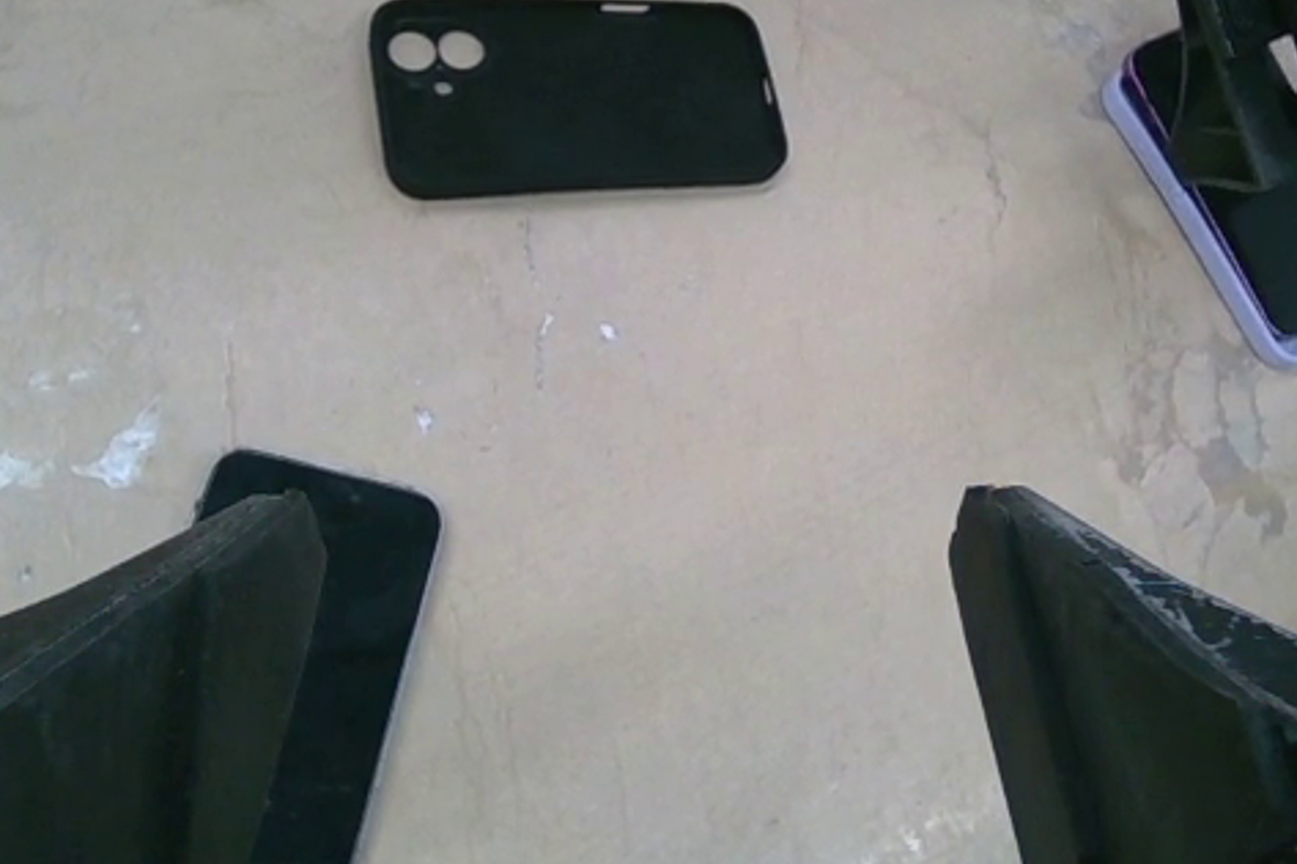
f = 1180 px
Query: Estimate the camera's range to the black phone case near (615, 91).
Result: 43.9 centimeters.
